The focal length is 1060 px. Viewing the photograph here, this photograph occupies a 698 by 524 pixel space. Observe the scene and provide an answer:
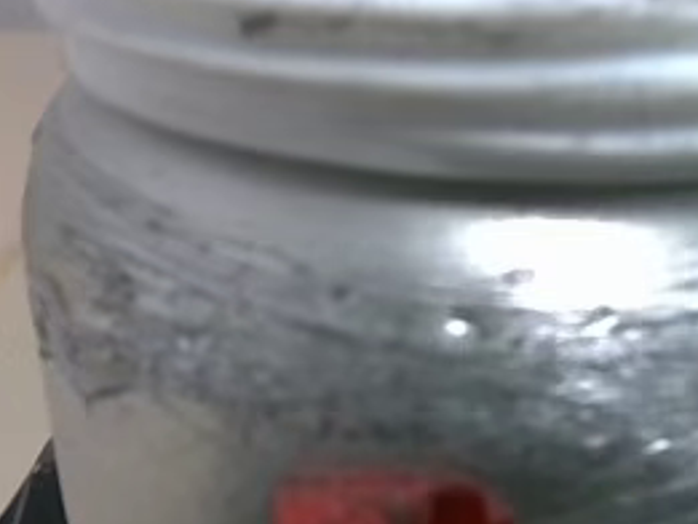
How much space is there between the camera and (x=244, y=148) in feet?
0.178

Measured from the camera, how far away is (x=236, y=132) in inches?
2.11

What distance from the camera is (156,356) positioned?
0.054 meters

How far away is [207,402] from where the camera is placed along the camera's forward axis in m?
0.053

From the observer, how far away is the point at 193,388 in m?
0.053

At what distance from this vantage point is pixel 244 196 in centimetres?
5.4
